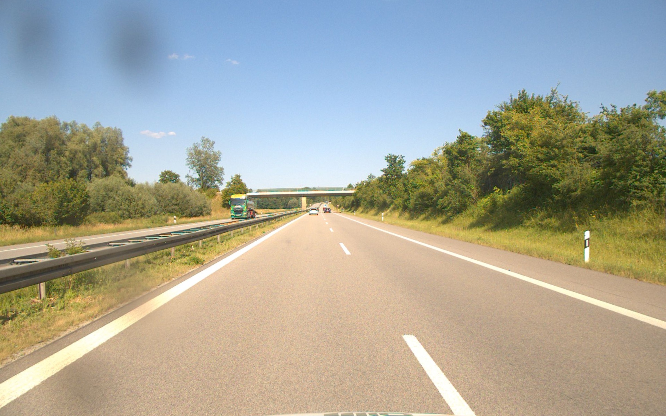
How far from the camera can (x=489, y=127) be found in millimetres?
41982

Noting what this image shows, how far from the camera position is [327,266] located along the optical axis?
48.0ft

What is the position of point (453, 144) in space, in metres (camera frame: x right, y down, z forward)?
(10.10, -5.05, 49.03)

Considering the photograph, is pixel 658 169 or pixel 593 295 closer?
pixel 593 295

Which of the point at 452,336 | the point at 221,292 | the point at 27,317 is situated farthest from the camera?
the point at 221,292

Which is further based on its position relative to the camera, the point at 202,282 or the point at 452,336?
the point at 202,282

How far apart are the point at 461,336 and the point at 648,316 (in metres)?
3.26

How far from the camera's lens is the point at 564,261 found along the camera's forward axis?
54.4ft

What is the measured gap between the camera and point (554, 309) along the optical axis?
8606 millimetres

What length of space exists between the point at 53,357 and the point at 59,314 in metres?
2.13

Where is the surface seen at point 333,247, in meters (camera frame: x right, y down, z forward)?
(-0.20, 1.58, 21.76)

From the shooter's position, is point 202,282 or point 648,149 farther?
point 648,149

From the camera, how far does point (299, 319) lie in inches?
304

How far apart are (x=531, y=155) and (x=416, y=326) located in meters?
23.5

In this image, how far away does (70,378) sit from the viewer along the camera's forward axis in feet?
16.2

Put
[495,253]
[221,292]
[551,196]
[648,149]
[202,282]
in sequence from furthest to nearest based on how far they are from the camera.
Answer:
[551,196] → [648,149] → [495,253] → [202,282] → [221,292]

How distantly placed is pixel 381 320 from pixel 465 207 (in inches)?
1528

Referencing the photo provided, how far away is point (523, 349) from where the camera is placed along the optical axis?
6091mm

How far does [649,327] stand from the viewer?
733 centimetres

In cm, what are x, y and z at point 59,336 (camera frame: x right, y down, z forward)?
(-328, 148, 659)

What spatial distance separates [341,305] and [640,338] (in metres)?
4.11

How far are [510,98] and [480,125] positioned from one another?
2882 millimetres

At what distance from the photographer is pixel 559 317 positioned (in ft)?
26.0
